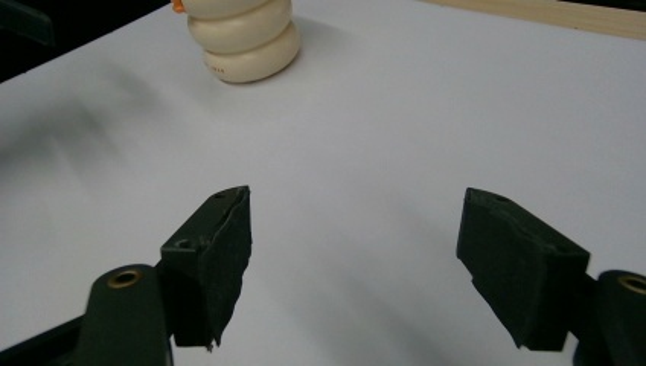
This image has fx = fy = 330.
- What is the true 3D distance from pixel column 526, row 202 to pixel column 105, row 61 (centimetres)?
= 50.5
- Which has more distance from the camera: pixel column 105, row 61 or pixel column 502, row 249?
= pixel column 105, row 61
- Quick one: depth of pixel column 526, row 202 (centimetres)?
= 19.4
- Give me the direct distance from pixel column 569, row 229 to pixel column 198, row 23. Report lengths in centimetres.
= 31.7
